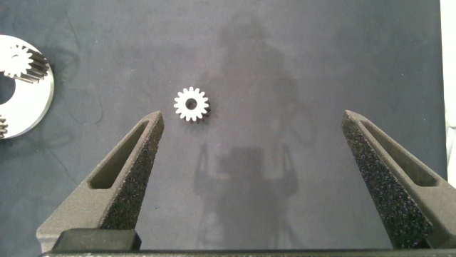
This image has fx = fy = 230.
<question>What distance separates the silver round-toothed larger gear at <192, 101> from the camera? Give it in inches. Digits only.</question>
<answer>11.4</answer>
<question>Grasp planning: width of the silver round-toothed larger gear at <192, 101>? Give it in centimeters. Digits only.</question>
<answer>3.9</answer>
